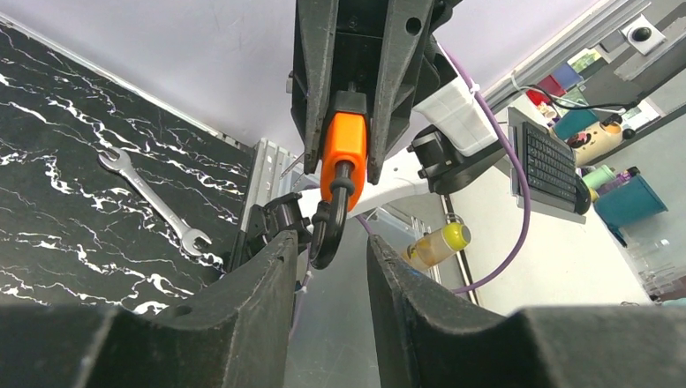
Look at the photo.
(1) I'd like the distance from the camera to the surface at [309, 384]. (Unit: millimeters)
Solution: 606
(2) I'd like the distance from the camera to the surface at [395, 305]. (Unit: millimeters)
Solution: 79
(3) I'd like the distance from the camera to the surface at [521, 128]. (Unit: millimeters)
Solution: 754
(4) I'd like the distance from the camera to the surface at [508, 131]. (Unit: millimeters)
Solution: 734
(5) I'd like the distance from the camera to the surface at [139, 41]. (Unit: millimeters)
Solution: 665
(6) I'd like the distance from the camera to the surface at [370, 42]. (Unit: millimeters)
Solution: 219
